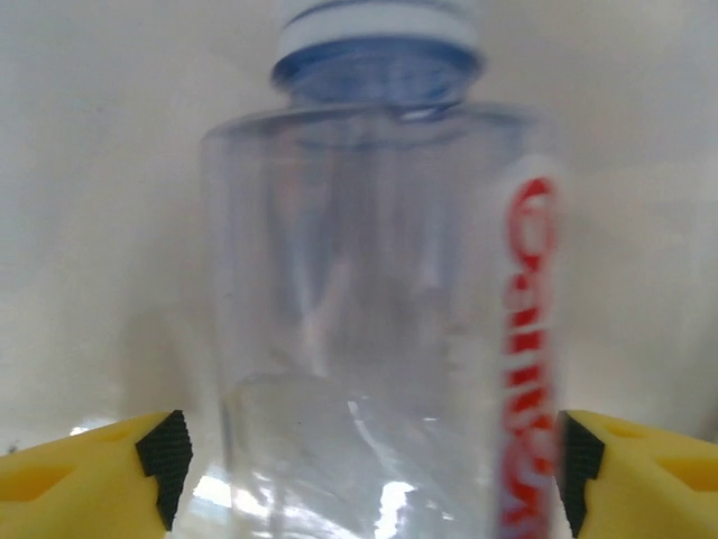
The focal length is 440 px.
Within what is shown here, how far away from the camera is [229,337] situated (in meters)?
0.10

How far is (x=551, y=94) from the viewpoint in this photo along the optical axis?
10.0 cm

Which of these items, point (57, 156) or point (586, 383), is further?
point (586, 383)

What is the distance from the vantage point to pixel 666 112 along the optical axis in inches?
4.10

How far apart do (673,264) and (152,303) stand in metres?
0.12

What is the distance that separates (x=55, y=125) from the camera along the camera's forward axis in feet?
0.29

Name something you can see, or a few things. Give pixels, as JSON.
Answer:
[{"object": "clear bottle", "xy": [370, 281]}]

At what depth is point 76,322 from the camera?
0.308ft

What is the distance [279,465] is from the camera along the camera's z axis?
9.8 cm

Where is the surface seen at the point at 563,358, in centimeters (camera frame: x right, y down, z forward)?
(5.1, 2.2, 10.9)

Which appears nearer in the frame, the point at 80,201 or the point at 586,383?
the point at 80,201

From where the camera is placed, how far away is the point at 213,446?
10.1cm

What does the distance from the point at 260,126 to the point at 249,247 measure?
0.03 meters

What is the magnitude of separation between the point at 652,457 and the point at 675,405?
0.202 ft

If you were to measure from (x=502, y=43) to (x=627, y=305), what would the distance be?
71 millimetres

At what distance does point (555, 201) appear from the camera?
0.339ft

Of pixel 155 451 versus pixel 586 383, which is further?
pixel 586 383

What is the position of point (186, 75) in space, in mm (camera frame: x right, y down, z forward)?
(-36, -40, 90)
